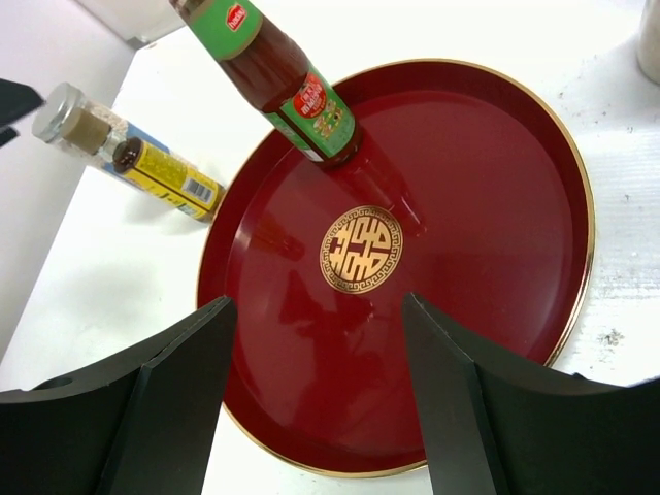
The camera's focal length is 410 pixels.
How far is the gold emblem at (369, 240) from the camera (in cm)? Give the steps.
Actual size ≈ 7.0 cm
Edge pixels: (328, 282), (393, 217)
Apparent size = √((393 − 328)² + (282 − 217)²) = 92 px
Depth = focal length × actual size / apparent size = 410 × 7.0 / 92 = 31.2 cm
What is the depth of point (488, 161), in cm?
27.4
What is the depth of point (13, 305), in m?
0.643
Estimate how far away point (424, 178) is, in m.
0.297
